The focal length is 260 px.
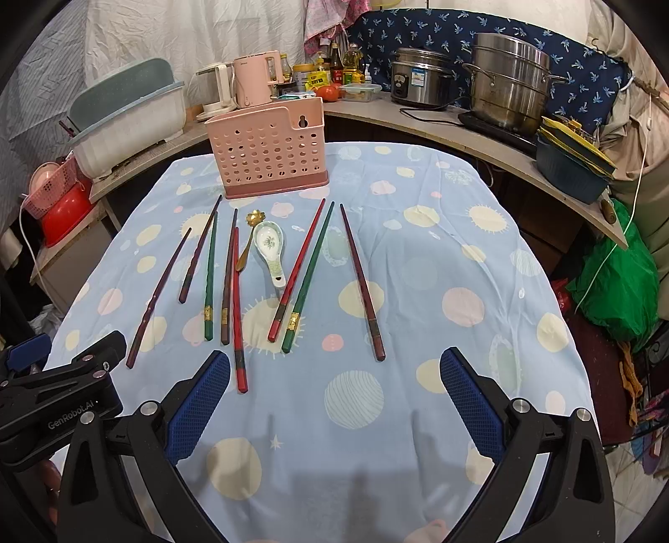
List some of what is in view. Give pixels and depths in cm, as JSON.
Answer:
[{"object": "pink holder", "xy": [272, 157], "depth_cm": 36.9}, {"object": "cloth", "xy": [439, 267], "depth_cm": 27.7}]

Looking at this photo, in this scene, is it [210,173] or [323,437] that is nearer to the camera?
[323,437]

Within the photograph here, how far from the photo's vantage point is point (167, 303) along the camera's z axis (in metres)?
0.26

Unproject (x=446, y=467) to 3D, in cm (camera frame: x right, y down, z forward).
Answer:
(8.3, 13.9, 14.4)

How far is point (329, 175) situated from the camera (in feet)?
1.45

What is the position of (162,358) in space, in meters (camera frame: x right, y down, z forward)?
(-0.178, 0.079, 0.214)

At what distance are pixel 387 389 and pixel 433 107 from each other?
1.05 metres

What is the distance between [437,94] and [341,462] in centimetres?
112.7

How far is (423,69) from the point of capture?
686 millimetres

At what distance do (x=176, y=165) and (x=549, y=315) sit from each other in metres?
0.80

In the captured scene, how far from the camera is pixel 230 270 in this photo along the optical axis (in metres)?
0.29

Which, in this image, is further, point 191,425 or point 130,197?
point 130,197

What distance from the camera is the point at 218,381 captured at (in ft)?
0.31

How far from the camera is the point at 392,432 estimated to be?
16.9cm

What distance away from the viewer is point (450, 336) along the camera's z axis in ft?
0.73

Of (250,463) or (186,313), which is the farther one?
(186,313)

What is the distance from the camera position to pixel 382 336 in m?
0.23

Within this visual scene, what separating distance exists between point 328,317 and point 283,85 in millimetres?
1161
